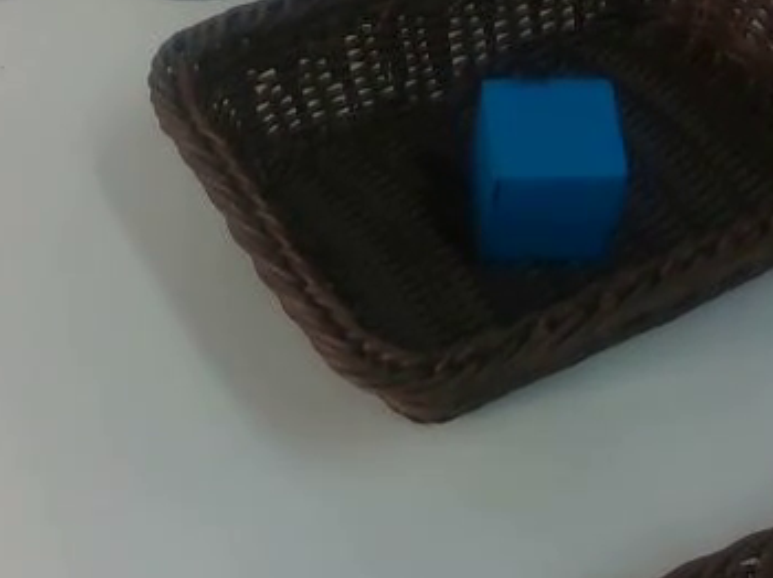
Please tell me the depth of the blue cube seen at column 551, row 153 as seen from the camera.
49.5 centimeters.
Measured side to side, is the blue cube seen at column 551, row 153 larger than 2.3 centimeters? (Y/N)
Y.
